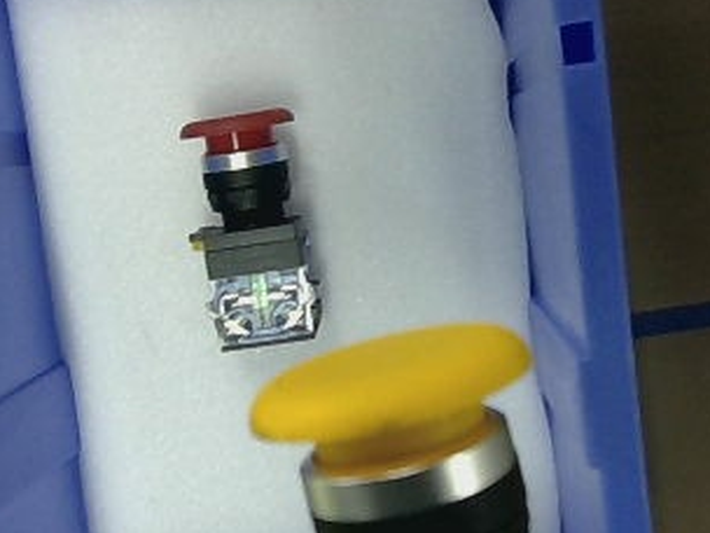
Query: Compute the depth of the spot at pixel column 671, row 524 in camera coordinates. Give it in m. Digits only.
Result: 0.424
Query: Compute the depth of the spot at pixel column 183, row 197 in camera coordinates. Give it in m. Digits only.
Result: 0.390
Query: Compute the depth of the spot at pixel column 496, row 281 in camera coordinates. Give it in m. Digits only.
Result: 0.388
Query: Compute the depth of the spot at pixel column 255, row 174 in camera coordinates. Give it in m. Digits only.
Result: 0.356
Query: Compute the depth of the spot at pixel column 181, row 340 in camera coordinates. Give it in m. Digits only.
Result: 0.396
